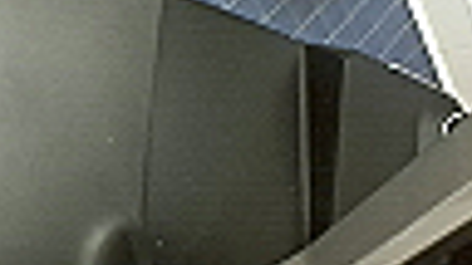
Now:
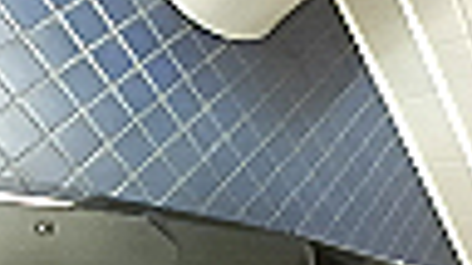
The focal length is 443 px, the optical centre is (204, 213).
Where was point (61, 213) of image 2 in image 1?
out of view
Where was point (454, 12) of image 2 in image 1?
out of view
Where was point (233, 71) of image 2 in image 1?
out of view
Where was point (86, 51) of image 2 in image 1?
out of view
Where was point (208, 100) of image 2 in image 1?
out of view
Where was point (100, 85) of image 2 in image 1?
out of view
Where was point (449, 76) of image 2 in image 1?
out of view
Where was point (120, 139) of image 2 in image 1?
out of view
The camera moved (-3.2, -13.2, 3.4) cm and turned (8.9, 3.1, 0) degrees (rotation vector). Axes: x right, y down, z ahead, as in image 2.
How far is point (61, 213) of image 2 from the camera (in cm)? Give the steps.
In image 1: out of view, so can't triangulate
Depth by eye ≈ 26.6 cm
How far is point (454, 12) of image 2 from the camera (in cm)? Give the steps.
In image 1: out of view, so can't triangulate
Depth by eye ≈ 72.3 cm
